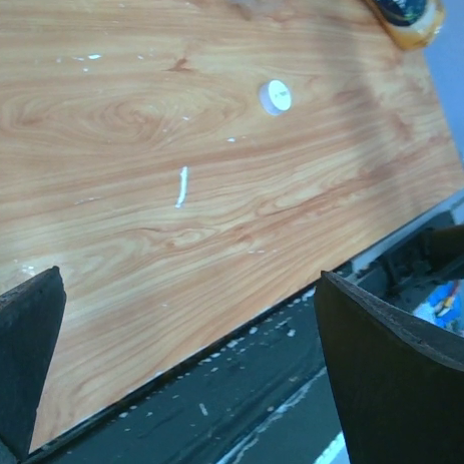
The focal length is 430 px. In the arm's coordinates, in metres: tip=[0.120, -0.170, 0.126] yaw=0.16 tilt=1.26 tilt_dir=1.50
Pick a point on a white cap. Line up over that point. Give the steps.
White cap: at (275, 94)
Where the gripper would land: (61, 310)
Offset right in the picture ≈ 0.168 m
Offset up in the picture ≈ 0.203 m
Picture right, in the arm's axes = (cos(yaw), sin(yaw)) = (cos(0.16), sin(0.16)) = (0.987, 0.159)
Picture up, in the arm's axes = (-sin(yaw), cos(yaw)) = (-0.159, 0.987)
Move = offset right × picture right + offset up × picture up = 0.168 × (0.987, 0.159) + 0.203 × (-0.159, 0.987) = (0.134, 0.227) m
Goal = tip + move = (0.120, -0.170) + (0.134, 0.227) = (0.254, 0.057) m
Distance to move = √(0.134² + 0.227²) = 0.264 m
Already lined up (within 0.02 m)? 0.264 ≥ 0.02, so no
